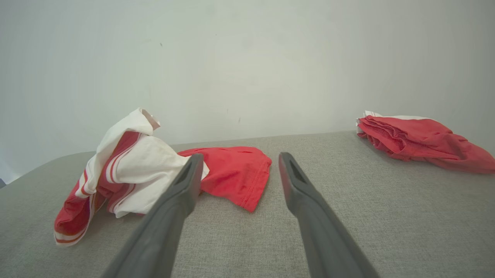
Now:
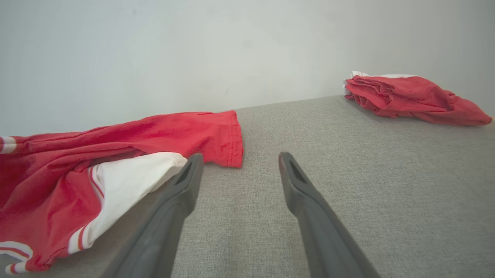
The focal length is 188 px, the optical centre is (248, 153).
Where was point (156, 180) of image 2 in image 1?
hidden
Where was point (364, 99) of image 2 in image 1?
[377, 140]
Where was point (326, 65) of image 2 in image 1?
[338, 100]
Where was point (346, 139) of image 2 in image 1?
[360, 181]
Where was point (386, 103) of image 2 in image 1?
[400, 148]
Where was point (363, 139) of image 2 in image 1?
[377, 182]
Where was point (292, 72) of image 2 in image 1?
[305, 105]
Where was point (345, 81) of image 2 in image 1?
[358, 120]
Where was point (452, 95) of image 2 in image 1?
[465, 142]
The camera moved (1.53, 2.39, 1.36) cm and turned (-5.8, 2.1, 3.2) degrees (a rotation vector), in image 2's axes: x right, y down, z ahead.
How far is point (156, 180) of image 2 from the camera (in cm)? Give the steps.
In image 1: hidden, so can't triangulate
Depth ~ 18.6 cm
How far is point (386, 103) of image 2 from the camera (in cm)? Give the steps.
In image 1: (400, 148)
Lens distortion: small
Corrected for the turn = (400, 148) rotated by (5.8, -2.1, -3.2) degrees = (389, 121)
Shift in y = 121 - 103 = 18 px
Pixels from centre = 121 - 153 = -32 px
Depth = (focal length * move down - pixels from centre * move ahead) / shift = (188 * 2.39 - (-32) * 1.36) / 18 = (449.32 - (-43.52)) / 18 = 492.84 / 18 = 27.4 cm
